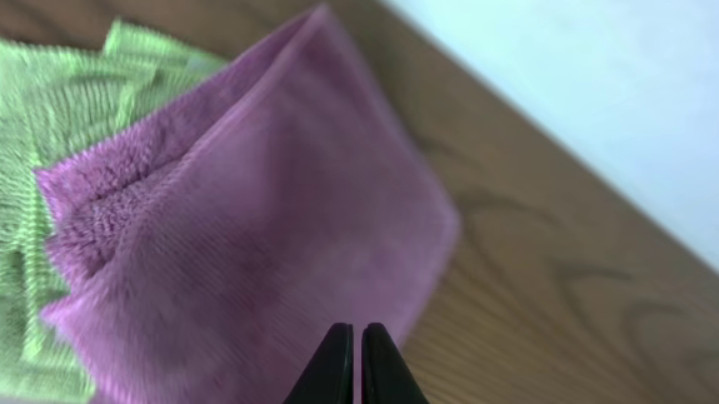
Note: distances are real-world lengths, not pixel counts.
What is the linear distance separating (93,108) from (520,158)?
29.0 cm

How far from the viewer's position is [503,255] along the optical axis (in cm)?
30.4

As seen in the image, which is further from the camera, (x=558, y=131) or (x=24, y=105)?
(x=558, y=131)

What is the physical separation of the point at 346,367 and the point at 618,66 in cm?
31.8

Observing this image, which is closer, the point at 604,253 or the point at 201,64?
the point at 201,64

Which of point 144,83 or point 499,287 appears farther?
point 499,287

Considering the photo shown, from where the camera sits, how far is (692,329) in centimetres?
40.5

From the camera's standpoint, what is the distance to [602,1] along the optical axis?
0.259 m

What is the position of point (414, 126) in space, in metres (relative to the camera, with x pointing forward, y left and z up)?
(0.283, -0.038, 0.052)

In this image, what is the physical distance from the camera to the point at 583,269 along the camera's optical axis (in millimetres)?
344

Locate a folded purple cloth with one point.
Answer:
(265, 212)

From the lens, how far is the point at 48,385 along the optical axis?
15.6cm

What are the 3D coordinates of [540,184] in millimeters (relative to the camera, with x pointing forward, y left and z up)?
(333, -148, 14)

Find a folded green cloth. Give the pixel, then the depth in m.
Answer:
(14, 212), 0.173 m

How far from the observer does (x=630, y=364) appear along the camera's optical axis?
35.6 centimetres

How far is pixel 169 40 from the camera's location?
20.9cm

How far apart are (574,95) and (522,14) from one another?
8.5 centimetres

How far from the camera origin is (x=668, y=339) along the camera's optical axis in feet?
1.266

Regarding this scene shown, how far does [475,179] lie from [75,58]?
9.98 inches
